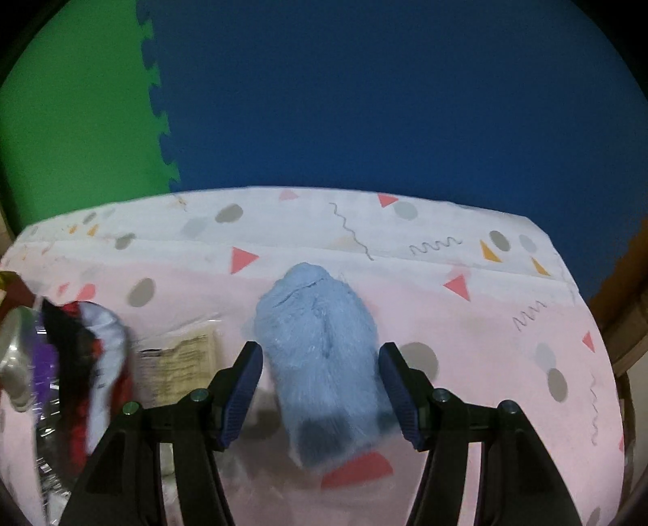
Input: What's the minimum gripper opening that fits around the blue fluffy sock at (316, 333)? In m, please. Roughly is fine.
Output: around 0.06 m
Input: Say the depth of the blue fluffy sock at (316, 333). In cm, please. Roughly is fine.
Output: around 13 cm
